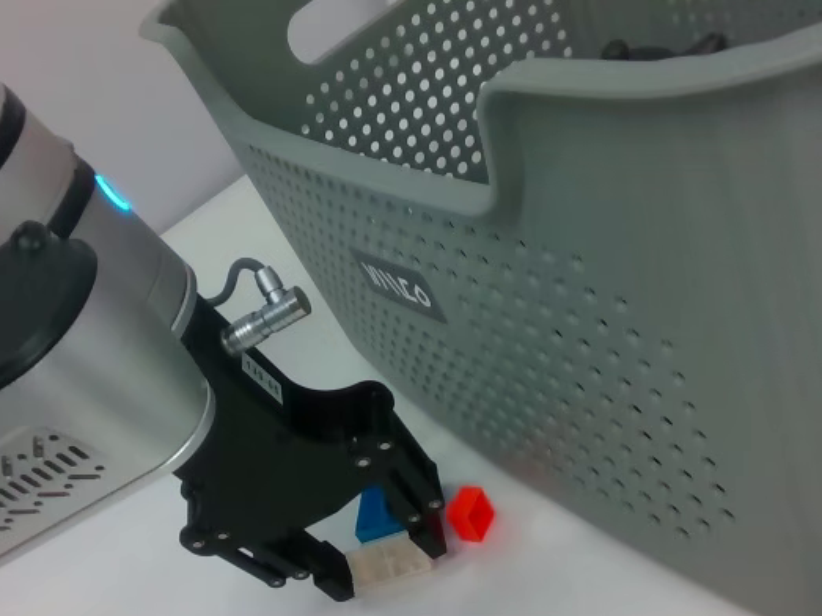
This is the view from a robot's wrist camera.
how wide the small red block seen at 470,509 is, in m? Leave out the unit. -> 0.019
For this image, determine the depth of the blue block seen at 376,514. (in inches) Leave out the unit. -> 15.4
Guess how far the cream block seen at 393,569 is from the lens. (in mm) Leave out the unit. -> 371
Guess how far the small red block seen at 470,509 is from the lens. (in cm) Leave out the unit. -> 36.2
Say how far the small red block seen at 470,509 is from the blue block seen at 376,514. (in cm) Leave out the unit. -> 4.5
